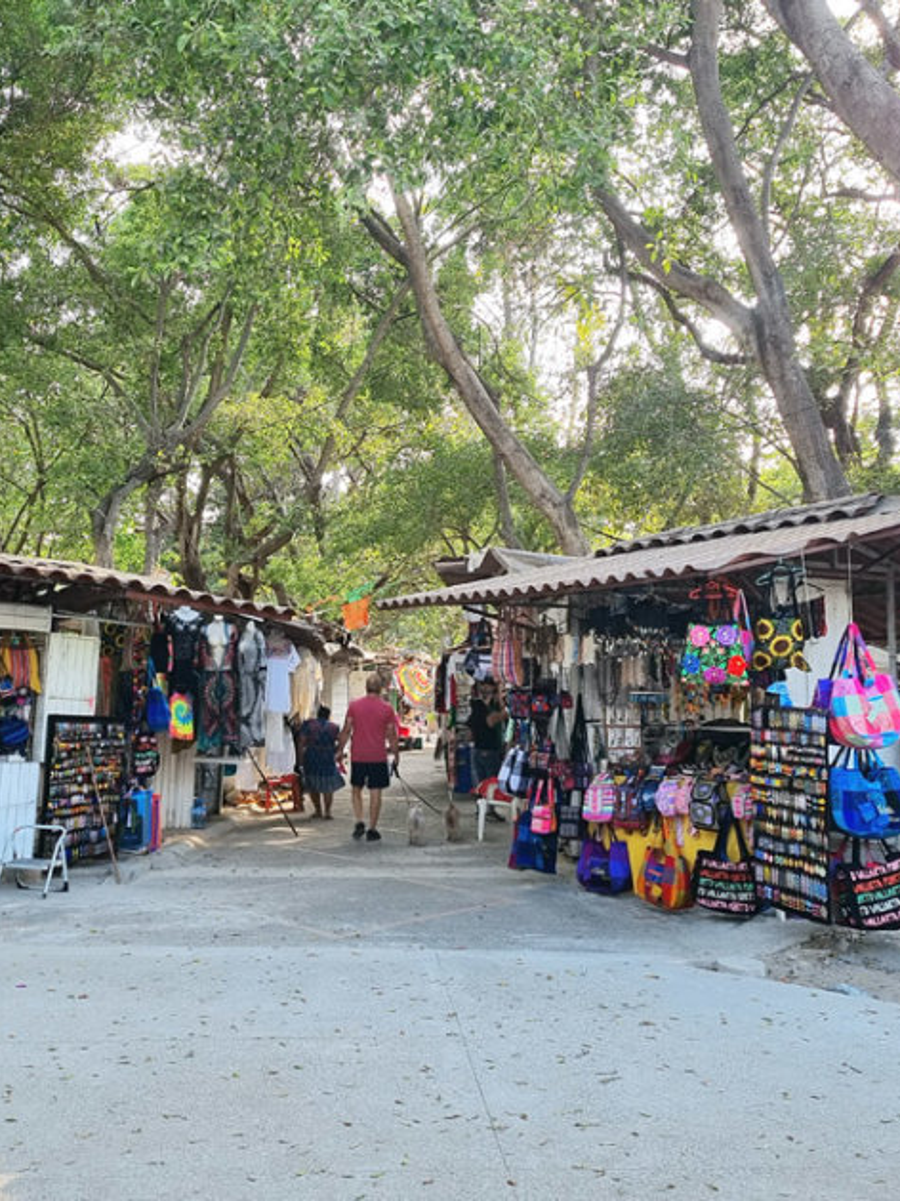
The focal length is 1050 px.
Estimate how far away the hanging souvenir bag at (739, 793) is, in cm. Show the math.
Edges: (737, 773), (744, 821)
True size ≈ 35.7 cm
Size in pixels = √((744 - 737)² + (821 - 773)²) = 49 px
Depth = focal length × true size / size in pixels = 1050 × 35.7 / 49 = 765.0 cm
